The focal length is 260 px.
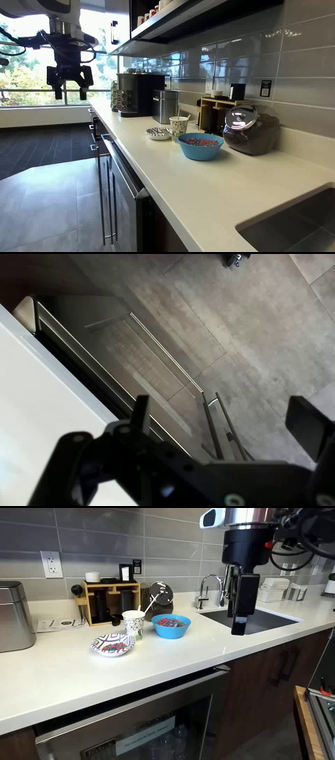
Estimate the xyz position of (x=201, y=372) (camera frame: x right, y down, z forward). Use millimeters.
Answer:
(192, -44, 1428)

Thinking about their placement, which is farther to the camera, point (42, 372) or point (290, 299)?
point (290, 299)

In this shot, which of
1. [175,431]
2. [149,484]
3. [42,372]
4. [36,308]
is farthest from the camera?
[175,431]

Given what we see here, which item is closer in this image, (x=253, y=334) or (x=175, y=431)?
(x=175, y=431)

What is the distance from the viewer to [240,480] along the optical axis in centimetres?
8.7

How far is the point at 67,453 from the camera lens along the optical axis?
9.8 centimetres

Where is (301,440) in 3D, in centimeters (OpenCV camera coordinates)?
(7.5, 3.4, 14.3)

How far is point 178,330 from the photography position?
135.5 centimetres

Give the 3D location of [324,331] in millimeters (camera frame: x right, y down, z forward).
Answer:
(814, -252, 1328)

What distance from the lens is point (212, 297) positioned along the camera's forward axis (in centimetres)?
129.7

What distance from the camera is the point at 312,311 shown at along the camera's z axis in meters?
1.30

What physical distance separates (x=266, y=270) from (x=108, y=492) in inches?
48.62

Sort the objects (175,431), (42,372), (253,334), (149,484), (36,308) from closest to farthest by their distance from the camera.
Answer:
1. (149,484)
2. (36,308)
3. (42,372)
4. (175,431)
5. (253,334)

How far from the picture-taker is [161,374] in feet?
4.56

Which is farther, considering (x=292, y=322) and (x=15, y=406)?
(x=292, y=322)

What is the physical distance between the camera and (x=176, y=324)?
134.4 cm

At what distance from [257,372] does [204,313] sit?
438mm

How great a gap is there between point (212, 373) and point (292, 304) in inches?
20.95

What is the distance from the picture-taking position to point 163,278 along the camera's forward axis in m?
1.27

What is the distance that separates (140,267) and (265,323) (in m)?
0.69

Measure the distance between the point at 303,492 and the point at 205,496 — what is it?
0.03 metres

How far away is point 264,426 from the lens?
1522 mm

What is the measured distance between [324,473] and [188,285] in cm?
130.1
